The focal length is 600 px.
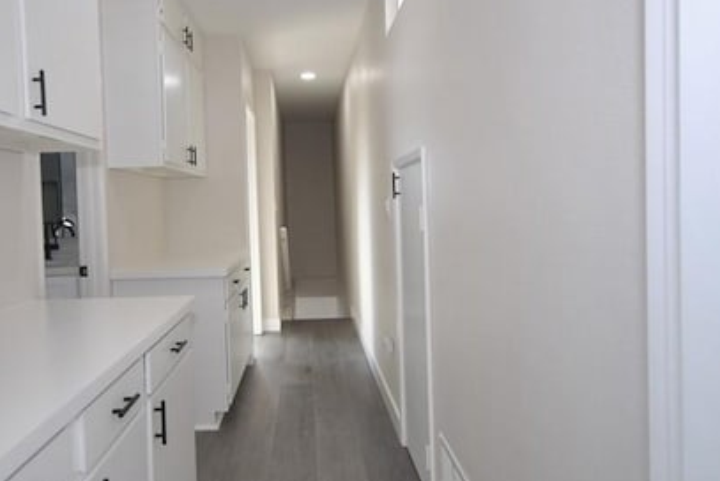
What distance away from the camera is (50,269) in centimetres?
288

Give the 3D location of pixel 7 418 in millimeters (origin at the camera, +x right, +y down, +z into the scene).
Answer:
(-617, 312, 1001)

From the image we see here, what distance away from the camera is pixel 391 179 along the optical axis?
11.0ft

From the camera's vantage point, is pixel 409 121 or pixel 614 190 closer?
pixel 614 190

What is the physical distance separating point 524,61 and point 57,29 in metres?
1.30

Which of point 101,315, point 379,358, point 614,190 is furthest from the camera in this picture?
point 379,358

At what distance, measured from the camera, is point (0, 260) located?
191 centimetres

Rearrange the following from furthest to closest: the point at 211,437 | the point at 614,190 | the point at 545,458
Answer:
the point at 211,437
the point at 545,458
the point at 614,190

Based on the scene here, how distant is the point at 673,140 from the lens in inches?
31.3

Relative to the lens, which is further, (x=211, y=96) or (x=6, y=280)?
(x=211, y=96)

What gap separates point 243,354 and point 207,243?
970 millimetres

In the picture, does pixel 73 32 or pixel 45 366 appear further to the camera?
pixel 73 32

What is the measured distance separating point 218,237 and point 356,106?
1670 millimetres

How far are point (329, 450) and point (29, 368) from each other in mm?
2087

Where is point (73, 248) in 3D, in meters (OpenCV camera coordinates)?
(-1.44, 0.04, 2.88)

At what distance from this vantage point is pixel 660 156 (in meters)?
0.81

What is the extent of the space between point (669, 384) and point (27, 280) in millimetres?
2077

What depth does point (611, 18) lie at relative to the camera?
3.08 feet

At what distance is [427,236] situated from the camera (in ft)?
7.75

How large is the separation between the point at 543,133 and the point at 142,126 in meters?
2.47

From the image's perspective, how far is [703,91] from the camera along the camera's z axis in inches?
30.7

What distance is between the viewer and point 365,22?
14.1 feet

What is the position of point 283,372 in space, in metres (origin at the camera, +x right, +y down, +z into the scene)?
(-0.59, 1.00, 4.56)
